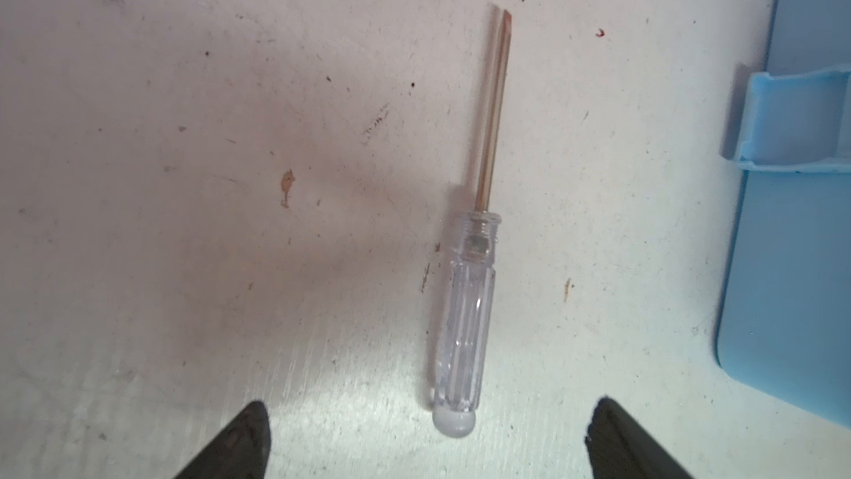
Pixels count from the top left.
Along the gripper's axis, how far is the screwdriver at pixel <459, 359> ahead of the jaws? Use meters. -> Close to 0.040 meters.
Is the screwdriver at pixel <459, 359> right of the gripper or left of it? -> Right!
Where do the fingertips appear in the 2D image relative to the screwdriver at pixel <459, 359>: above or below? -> The fingertips appear below the screwdriver at pixel <459, 359> in the 2D image.
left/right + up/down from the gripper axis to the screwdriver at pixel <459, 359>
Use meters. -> It's 0.013 meters to the right and 0.022 meters down in the gripper's frame.
